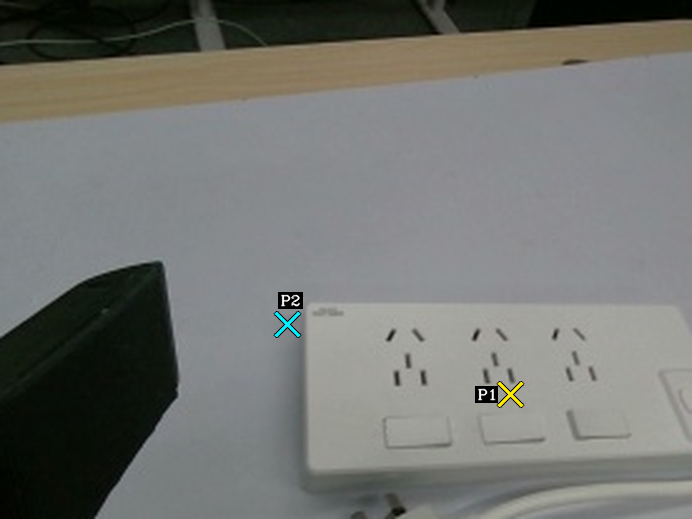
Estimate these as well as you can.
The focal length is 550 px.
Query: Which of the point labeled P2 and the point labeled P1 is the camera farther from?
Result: the point labeled P2
